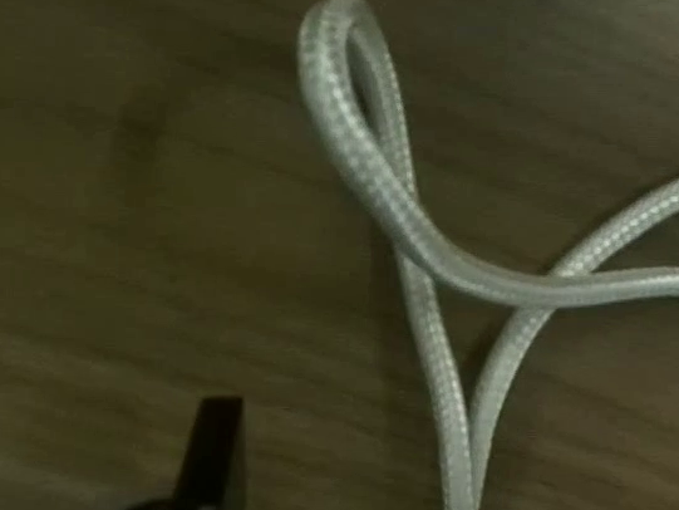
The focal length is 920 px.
point (x=108, y=472) range from camera	0.180 meters
range to point (x=574, y=351)	0.194 meters
depth at point (x=498, y=244)	0.186 meters
point (x=235, y=313) depth from viewpoint	0.179 meters
lens-to-point (x=276, y=142) distance	0.175 meters
measured depth of point (x=260, y=265)	0.178 meters
